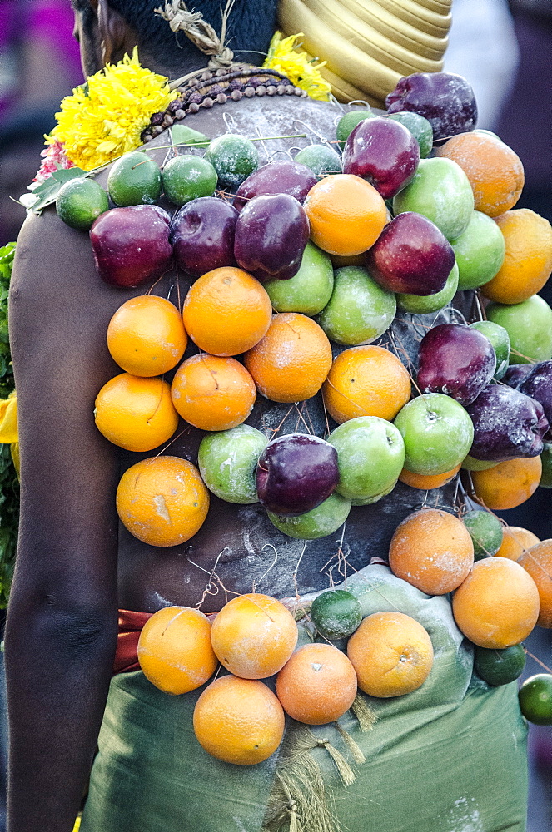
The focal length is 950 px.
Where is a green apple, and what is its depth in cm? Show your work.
Location: (315, 519)
Edges: (279, 530), (350, 508)
Apparent size = sqrt((350 - 279)^2 + (530 - 508)^2) = 74 px
Real size ≈ 5.9 cm
Distance = focal length * real size / apparent size = 950 * 5.9 / 74 = 75.7 cm
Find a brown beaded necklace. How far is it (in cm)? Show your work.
Location: (221, 92)
Edges: (142, 131), (282, 74)
Apparent size = sqrt((282 - 142)^2 + (131 - 74)^2) = 151 px
Real size ≈ 13.6 cm
Distance = focal length * real size / apparent size = 950 * 13.6 / 151 = 85.6 cm
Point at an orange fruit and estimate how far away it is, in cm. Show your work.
Location: (162, 501)
Edges: (117, 487), (206, 513)
Apparent size = sqrt((206 - 117)^2 + (513 - 487)^2) = 93 px
Real size ≈ 7.4 cm
Distance = focal length * real size / apparent size = 950 * 7.4 / 93 = 75.6 cm
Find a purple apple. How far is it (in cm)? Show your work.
Location: (436, 101)
Edges: (395, 88), (476, 114)
Apparent size = sqrt((476 - 395)^2 + (114 - 88)^2) = 85 px
Real size ≈ 7.6 cm
Distance = focal length * real size / apparent size = 950 * 7.6 / 85 = 84.9 cm
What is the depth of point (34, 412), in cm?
75.1
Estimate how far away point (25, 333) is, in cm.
74.8
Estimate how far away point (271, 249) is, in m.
0.709
